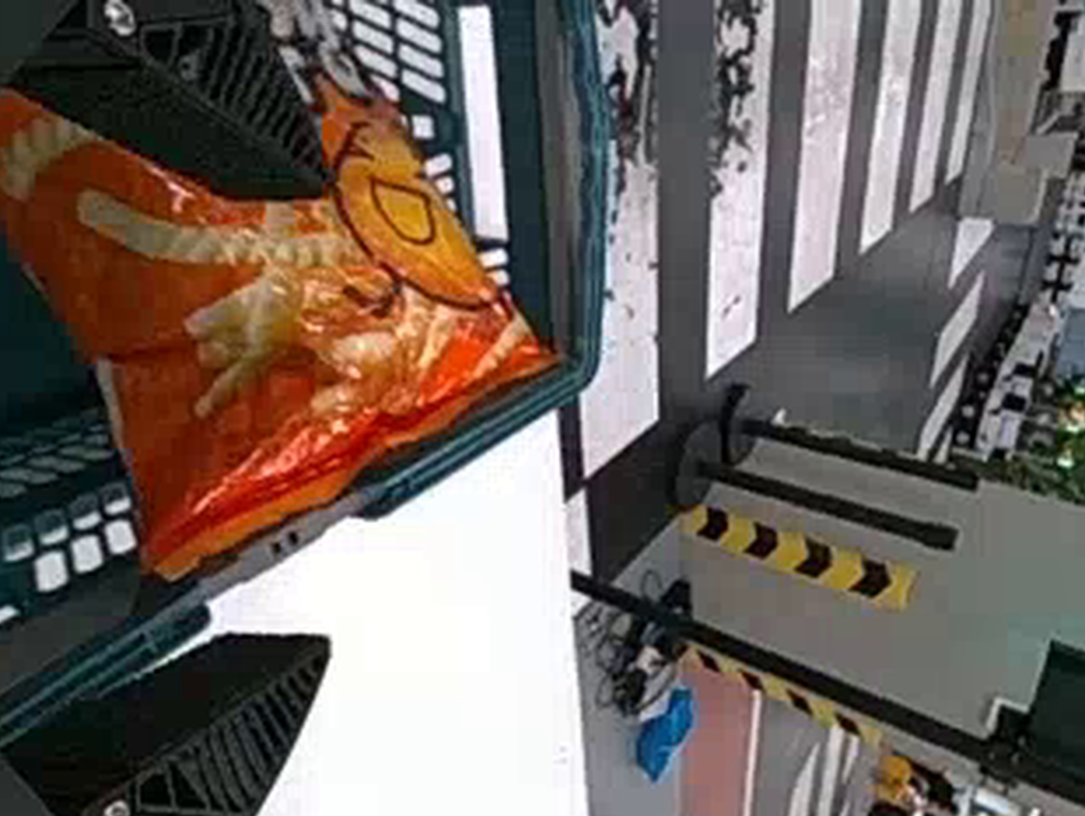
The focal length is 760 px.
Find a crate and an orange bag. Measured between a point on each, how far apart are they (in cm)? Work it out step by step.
Crate: at (40, 411), depth ~ 26.7 cm
Orange bag: at (299, 327), depth ~ 20.7 cm
Difference across the image ~ 12.0 cm
Depth difference = 26.7 - 20.7 = 6.0 cm
Straight-line distance = sqrt(difference across the image**2 + depth difference**2) = sqrt(12.0**2 + 6.0**2) = 13.4 cm
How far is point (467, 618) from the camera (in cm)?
55.4
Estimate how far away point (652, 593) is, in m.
2.715
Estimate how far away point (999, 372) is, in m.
9.457
